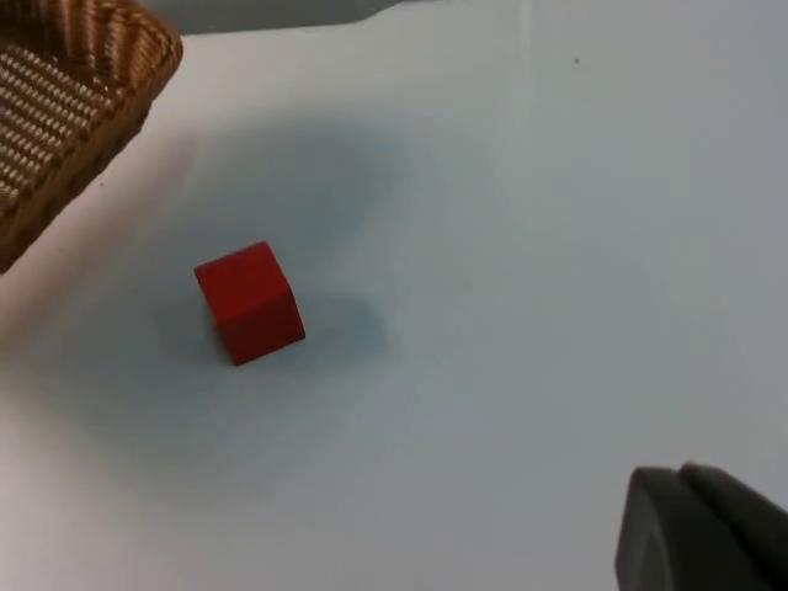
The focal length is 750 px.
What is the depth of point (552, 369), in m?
0.46
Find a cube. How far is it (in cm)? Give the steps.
Position in the image: (250, 303)
Edges: (231, 252), (270, 352)
Size in pixels = √((270 − 231)² + (352 − 252)²) = 107 px
Actual size ≈ 6.8 cm
Depth = focal length × actual size ÷ size in pixels = 750 × 6.8 ÷ 107 = 47.7 cm
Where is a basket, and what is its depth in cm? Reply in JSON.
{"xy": [75, 100], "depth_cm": 51.6}
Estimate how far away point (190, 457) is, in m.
0.45
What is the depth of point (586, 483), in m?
0.41
